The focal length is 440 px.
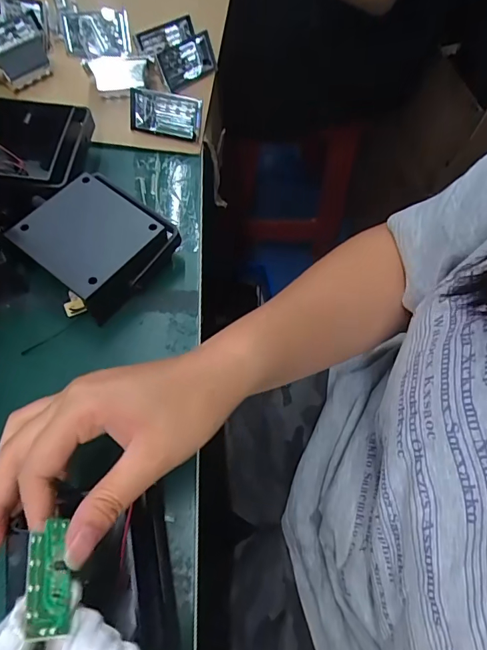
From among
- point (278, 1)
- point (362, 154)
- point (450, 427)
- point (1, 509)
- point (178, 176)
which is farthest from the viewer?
point (362, 154)

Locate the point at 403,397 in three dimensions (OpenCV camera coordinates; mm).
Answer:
(98, 45, 271)

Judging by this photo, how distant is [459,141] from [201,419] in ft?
2.79

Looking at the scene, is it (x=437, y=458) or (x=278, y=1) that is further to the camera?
(x=278, y=1)

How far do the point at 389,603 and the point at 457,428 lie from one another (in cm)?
12.5

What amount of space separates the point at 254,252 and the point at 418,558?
98.2 centimetres

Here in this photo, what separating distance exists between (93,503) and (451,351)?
20.4 centimetres

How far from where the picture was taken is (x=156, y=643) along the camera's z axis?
0.23m

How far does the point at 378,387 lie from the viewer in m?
0.41

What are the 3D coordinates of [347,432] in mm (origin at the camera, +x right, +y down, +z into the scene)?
(97, 101, 411)

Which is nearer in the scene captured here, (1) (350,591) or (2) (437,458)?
(2) (437,458)

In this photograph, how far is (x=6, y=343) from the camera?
0.31 meters

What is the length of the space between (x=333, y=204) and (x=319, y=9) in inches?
18.31

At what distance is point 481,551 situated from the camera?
0.21m

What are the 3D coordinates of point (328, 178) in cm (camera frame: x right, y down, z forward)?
(18.8, -32.3, 98.5)

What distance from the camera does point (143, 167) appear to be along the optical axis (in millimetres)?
400

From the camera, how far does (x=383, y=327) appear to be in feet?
1.11

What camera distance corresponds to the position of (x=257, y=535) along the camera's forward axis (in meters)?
0.46

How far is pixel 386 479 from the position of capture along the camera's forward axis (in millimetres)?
270

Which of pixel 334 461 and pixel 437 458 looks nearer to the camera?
pixel 437 458

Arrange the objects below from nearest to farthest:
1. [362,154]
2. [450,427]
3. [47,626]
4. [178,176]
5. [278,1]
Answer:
[47,626]
[450,427]
[178,176]
[278,1]
[362,154]

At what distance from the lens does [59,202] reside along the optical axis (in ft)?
1.06

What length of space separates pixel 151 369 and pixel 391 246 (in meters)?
0.21
